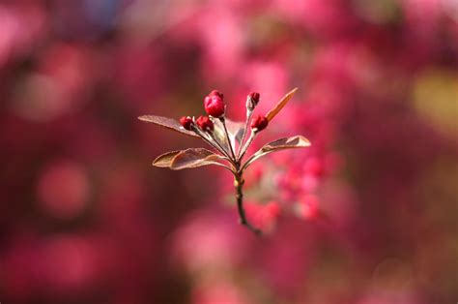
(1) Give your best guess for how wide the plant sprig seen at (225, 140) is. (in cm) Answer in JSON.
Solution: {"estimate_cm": 7.6}
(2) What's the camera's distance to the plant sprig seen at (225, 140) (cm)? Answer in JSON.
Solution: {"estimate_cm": 38.6}
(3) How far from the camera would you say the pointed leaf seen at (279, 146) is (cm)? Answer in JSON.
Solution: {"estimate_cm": 35.7}
